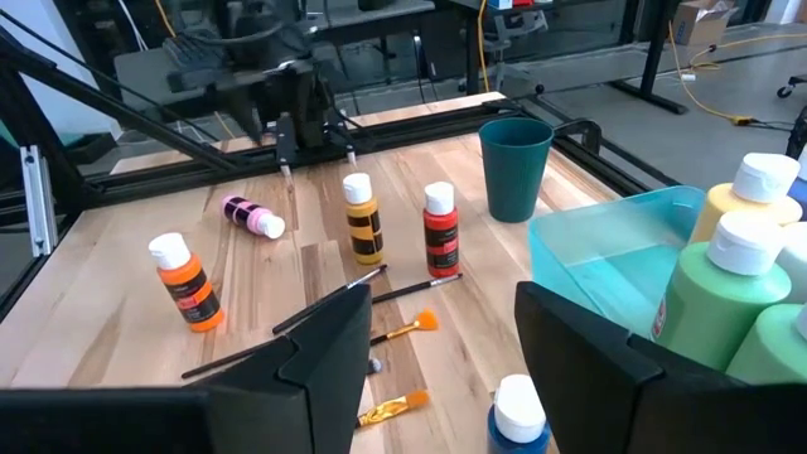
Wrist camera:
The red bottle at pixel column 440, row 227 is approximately 3.3 cm in width.
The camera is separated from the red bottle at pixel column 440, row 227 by 39.0 cm.
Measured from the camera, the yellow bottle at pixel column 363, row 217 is 42.0 cm away.
